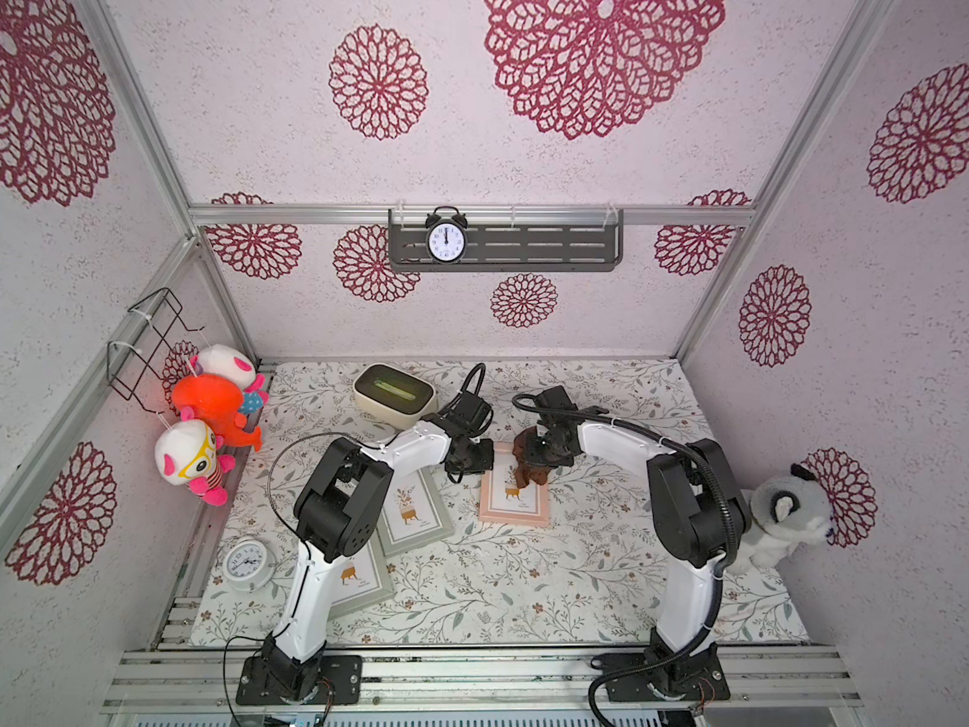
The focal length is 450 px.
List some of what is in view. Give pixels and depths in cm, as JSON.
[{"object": "black alarm clock", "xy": [446, 227], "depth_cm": 90.7}, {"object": "grey husky plush", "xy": [795, 510], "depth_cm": 73.9}, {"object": "white alarm clock", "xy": [249, 563], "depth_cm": 84.7}, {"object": "white pink plush toy", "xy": [226, 361], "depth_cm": 95.8}, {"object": "aluminium base rail", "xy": [794, 678], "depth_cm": 77.1}, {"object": "cream tissue box", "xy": [383, 395], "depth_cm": 107.9}]
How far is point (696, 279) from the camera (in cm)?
109.7
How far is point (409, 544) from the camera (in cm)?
89.7
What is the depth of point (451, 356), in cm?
126.5
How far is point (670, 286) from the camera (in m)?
1.117
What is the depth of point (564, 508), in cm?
95.9
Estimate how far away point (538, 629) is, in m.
0.809
